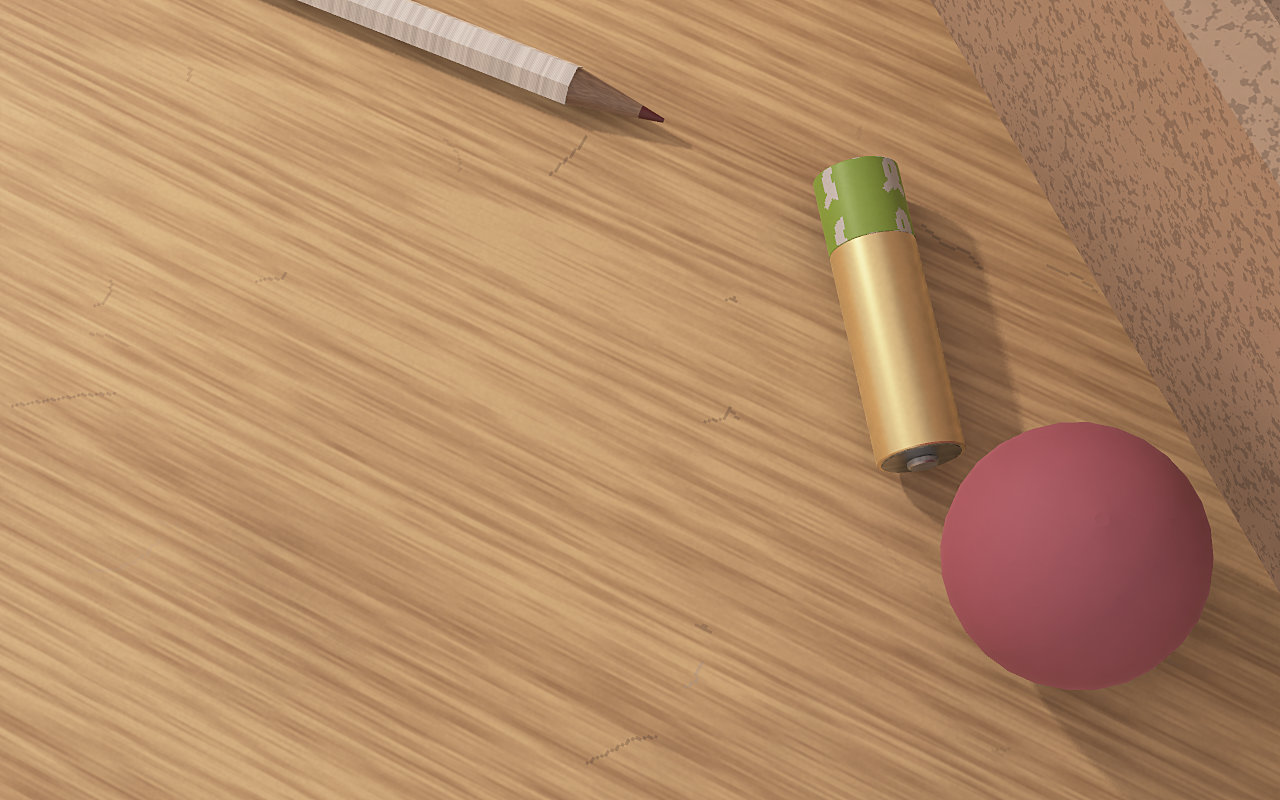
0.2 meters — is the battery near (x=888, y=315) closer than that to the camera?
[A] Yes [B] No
[B] No
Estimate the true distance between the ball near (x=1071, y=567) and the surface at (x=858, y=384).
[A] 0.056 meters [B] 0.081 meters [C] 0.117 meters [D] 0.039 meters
[A] 0.056 meters
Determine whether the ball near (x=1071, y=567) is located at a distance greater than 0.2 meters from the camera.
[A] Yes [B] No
[A] Yes
